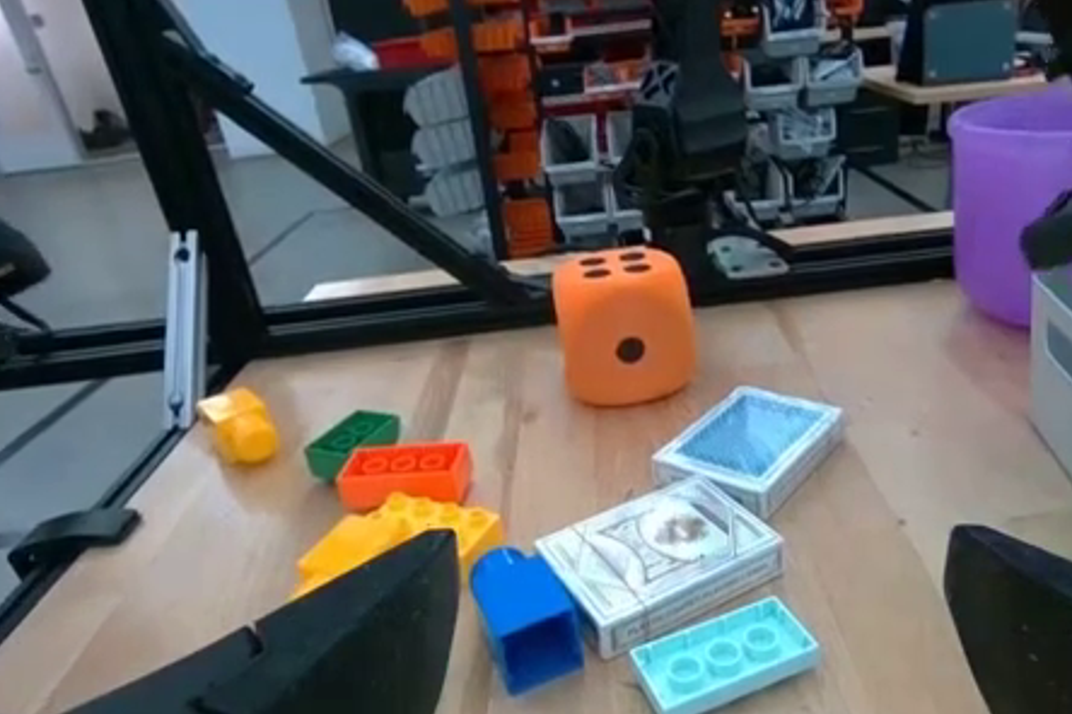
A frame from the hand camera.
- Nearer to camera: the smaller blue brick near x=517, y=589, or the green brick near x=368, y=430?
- The smaller blue brick
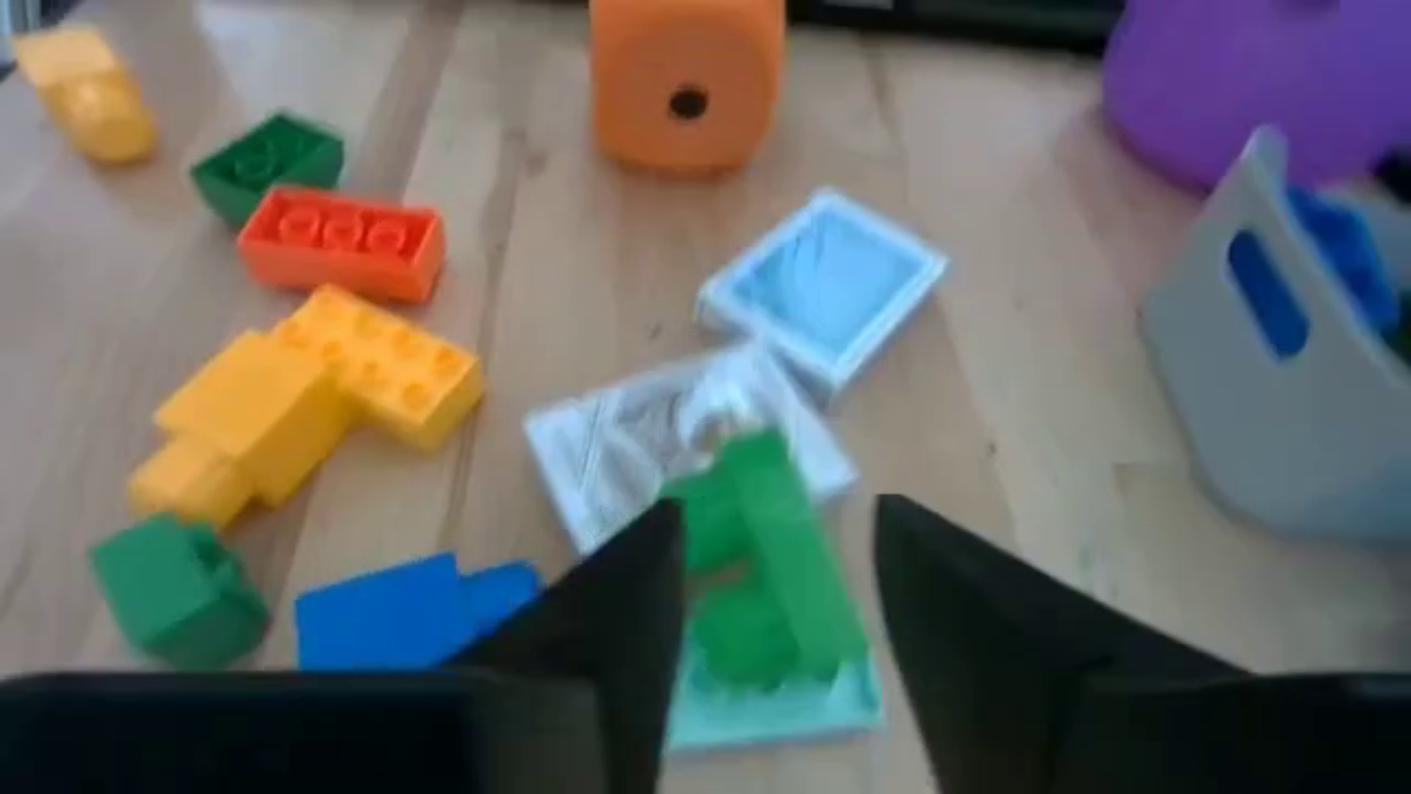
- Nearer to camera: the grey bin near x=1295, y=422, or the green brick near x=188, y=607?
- The green brick
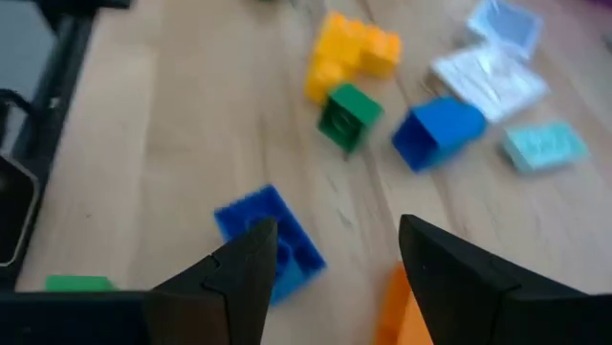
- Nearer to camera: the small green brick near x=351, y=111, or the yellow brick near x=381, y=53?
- The small green brick
